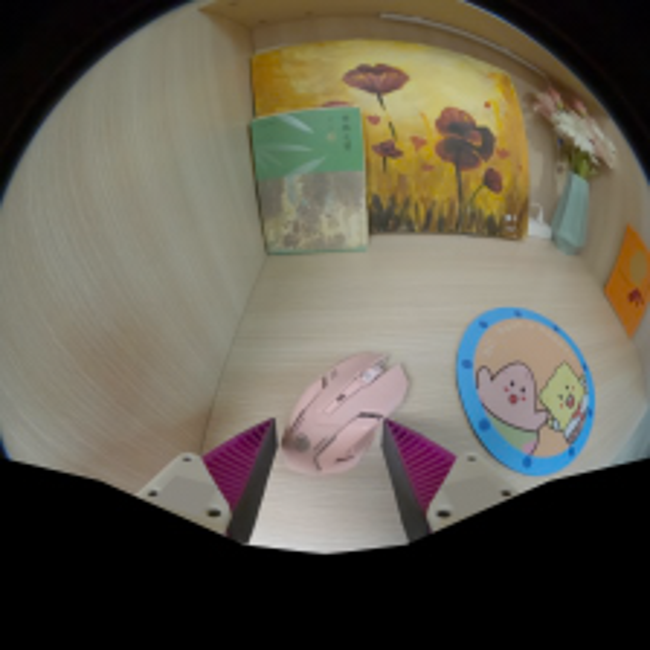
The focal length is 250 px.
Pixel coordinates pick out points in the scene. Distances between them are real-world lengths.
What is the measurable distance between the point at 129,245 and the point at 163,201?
55 millimetres

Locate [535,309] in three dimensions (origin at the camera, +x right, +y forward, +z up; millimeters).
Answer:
(291, 259, 21)

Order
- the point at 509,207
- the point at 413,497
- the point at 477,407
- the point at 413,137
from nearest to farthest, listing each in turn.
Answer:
the point at 413,497, the point at 477,407, the point at 413,137, the point at 509,207

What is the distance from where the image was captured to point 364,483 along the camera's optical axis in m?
0.17

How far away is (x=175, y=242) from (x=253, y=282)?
179mm

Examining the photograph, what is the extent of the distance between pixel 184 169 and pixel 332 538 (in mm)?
333

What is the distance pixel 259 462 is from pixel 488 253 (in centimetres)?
43.8

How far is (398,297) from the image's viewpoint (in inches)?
12.00

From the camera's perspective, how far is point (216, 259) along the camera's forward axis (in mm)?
252

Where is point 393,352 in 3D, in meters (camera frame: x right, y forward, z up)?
(0.068, 0.250, -0.029)

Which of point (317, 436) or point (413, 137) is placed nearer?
point (317, 436)

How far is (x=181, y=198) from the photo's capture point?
0.589 feet

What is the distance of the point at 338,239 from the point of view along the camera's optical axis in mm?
380

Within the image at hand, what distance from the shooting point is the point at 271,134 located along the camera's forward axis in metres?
0.29

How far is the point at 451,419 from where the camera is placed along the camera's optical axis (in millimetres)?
191

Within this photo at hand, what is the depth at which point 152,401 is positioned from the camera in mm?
148

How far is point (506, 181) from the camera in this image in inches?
12.23

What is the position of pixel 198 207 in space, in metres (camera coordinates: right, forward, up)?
(-0.126, 0.210, 0.116)

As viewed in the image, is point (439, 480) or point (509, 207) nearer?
point (439, 480)

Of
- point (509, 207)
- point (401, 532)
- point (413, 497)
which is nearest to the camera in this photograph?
point (413, 497)

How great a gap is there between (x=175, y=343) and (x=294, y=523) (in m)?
0.17

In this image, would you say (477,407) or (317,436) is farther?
(477,407)

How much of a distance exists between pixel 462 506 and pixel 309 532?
13.3cm
